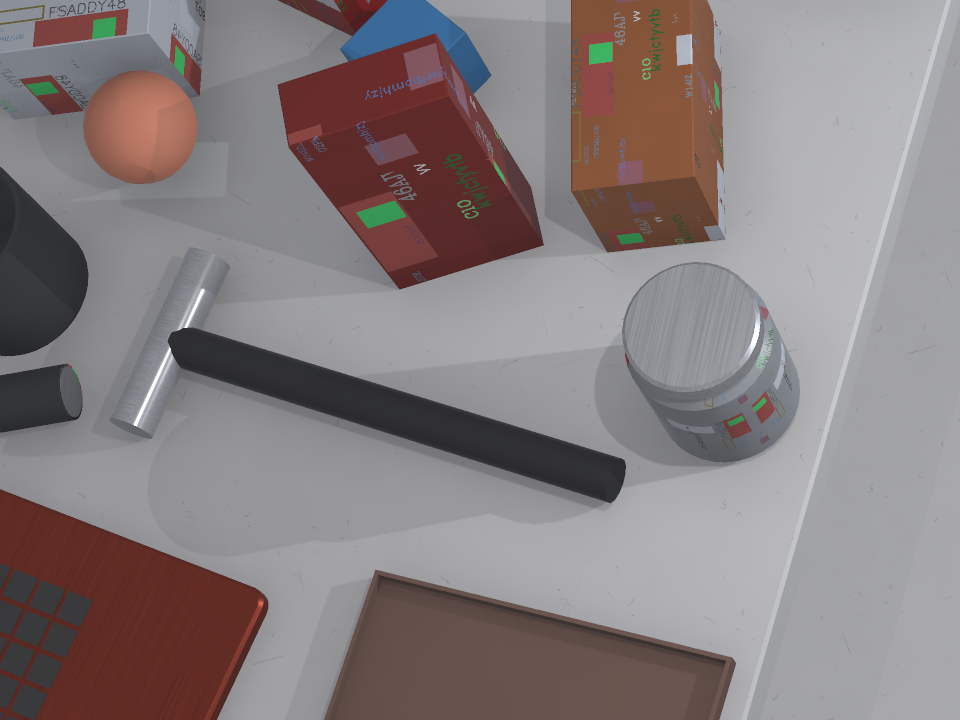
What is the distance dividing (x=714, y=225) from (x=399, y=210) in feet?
0.565

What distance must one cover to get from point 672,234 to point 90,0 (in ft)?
1.225

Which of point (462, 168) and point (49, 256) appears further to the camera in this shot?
point (49, 256)

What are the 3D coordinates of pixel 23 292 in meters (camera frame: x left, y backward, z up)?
(0.260, -1.523, 0.039)

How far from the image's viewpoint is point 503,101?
154.7cm

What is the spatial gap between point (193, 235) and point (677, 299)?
13.79 inches

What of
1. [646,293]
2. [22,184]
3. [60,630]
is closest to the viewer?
[646,293]

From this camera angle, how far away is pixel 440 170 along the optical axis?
140.7cm

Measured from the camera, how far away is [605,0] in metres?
1.457

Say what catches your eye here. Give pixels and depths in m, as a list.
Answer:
- ball (140, 127): 1.539 m
- jar (710, 362): 1.334 m

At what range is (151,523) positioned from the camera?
1.508m

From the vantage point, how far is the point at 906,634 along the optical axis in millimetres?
2240

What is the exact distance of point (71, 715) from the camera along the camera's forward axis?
146.3 centimetres

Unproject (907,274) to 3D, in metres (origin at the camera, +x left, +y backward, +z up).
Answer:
(-0.378, -2.363, 0.076)

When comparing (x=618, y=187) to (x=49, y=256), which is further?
(x=49, y=256)

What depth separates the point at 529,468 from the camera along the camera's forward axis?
4.694 ft

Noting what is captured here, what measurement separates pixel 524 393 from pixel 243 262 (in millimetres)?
198

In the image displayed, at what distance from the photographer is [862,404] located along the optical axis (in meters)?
2.329
